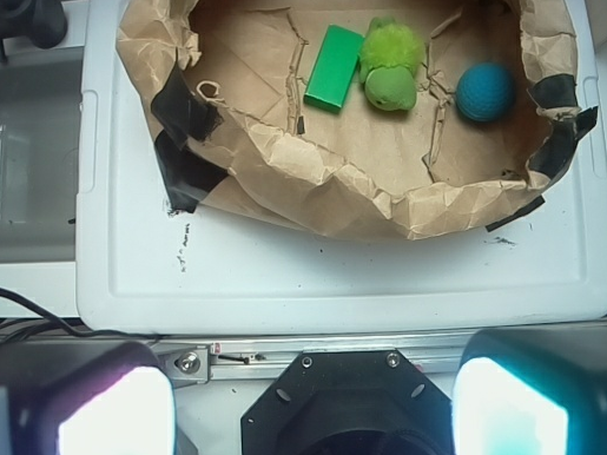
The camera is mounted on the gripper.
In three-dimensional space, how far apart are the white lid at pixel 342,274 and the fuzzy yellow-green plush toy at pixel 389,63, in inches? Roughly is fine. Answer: 6 in.
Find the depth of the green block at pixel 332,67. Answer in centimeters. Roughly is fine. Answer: 29 cm.
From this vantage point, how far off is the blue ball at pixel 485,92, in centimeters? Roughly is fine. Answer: 27 cm.
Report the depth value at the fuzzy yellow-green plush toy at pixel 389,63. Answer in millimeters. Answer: 274 mm.
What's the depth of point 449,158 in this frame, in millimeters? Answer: 299 mm.
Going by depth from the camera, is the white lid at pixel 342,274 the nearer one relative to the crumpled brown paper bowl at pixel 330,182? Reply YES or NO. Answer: NO.
